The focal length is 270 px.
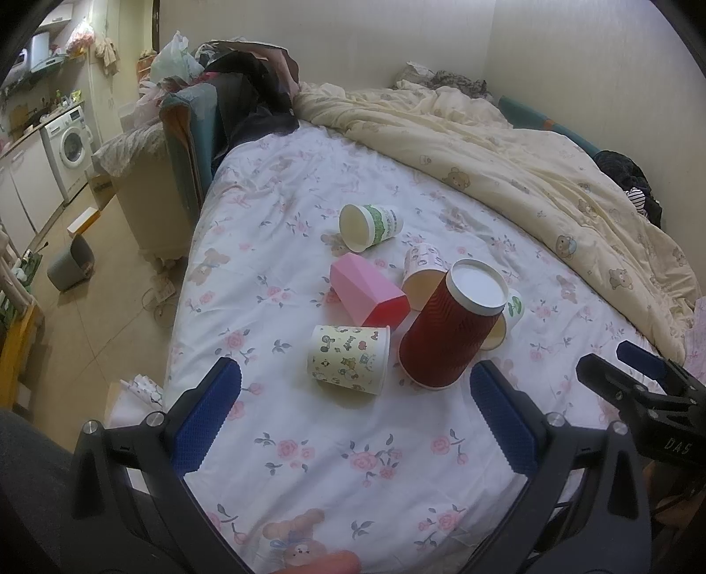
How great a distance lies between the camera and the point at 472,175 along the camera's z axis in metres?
0.537

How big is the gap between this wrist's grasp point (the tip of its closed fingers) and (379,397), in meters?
0.156

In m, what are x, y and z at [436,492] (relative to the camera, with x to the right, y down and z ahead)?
(0.076, 0.193, 0.189)

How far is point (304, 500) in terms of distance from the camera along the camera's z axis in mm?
171

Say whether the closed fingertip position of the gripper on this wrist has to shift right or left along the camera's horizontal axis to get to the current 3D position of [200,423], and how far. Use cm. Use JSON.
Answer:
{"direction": "left", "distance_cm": 5.1}

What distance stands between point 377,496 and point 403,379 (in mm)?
131

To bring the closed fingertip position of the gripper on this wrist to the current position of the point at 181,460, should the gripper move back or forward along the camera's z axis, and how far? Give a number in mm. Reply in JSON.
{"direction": "back", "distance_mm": 75}

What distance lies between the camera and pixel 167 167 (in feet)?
1.809

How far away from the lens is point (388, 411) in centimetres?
25.1

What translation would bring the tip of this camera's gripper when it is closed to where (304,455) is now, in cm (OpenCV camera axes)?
(-4.5, 11.7, 7.4)

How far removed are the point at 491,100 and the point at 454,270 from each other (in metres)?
1.730

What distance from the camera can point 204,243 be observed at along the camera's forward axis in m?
0.360

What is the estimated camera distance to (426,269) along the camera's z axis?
12.20 inches

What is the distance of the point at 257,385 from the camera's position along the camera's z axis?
238 mm

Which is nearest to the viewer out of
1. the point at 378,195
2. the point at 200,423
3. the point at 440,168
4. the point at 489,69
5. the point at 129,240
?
the point at 200,423

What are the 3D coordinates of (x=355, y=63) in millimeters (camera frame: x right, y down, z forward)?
(4, -1272, 1195)

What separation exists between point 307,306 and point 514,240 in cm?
41.7

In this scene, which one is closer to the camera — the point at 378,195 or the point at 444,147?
the point at 378,195

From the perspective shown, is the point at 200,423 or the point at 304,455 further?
the point at 304,455

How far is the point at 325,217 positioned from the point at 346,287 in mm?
193

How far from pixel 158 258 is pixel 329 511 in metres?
1.057

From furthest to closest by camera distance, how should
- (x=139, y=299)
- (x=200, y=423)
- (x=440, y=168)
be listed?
(x=139, y=299)
(x=440, y=168)
(x=200, y=423)

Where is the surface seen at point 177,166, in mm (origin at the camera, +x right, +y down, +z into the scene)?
(-364, -241, 432)

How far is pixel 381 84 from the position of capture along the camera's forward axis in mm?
1300

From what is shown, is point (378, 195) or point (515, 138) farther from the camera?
point (515, 138)

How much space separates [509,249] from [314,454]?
46.1cm

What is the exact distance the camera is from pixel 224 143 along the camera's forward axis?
51.8 centimetres
